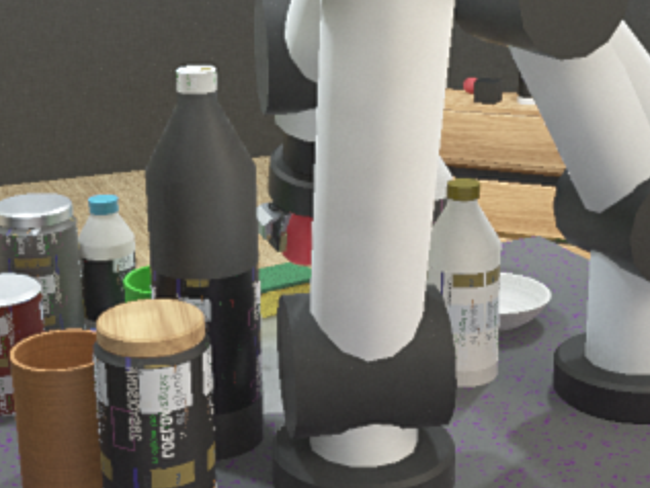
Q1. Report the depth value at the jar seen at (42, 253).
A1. About 111.3 centimeters

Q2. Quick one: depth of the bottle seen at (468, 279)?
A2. About 105.2 centimeters

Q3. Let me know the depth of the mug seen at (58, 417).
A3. About 87.2 centimeters

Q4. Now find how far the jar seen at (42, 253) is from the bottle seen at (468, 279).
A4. About 40.1 centimeters

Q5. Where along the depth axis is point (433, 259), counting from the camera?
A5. About 106.0 centimeters

